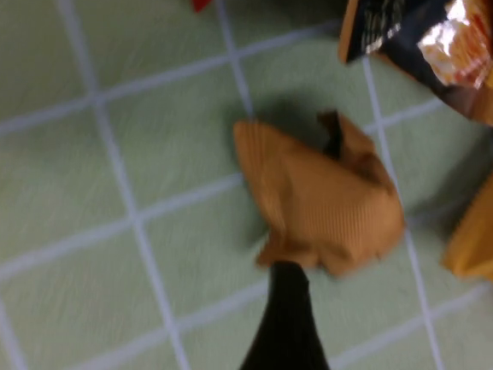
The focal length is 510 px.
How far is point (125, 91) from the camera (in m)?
0.171
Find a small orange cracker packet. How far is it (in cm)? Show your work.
Pixel: (331, 208)
Edges: (257, 204), (391, 180)
Size in the image = √((391 - 257)² + (204 - 180)²) = 136 px
Actual size ≈ 4.5 cm
Distance = focal length · actual size / size in the image = 510 · 4.5 / 136 = 16.9 cm
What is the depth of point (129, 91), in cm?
17.2
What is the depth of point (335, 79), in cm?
19.3
